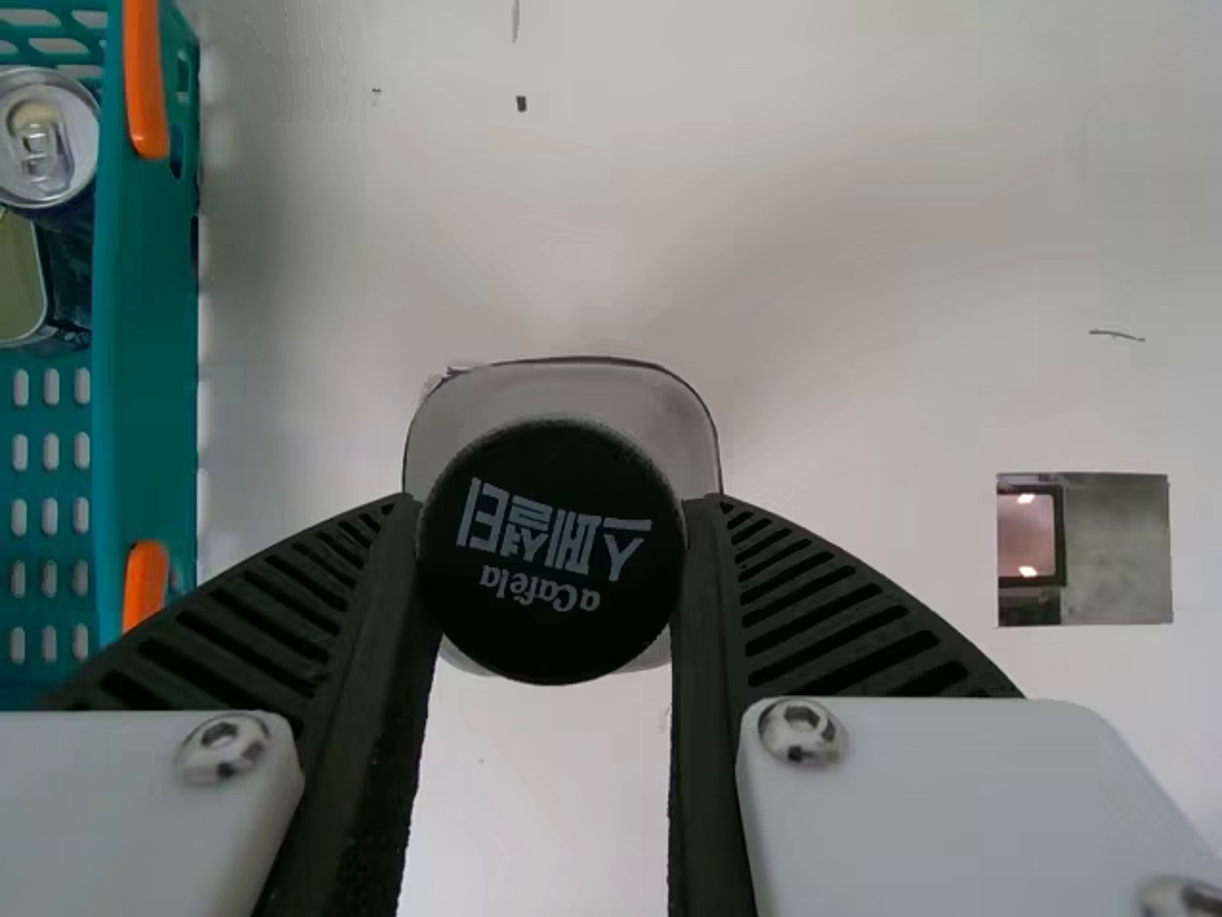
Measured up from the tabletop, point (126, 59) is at 67 mm.
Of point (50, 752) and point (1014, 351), point (1014, 351) is lower.
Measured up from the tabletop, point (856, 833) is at 234 mm.
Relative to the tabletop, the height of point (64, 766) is 227 mm.
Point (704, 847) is 228 mm above the tabletop.
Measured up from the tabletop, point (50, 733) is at 224 mm.
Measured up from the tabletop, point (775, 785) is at 230 mm.
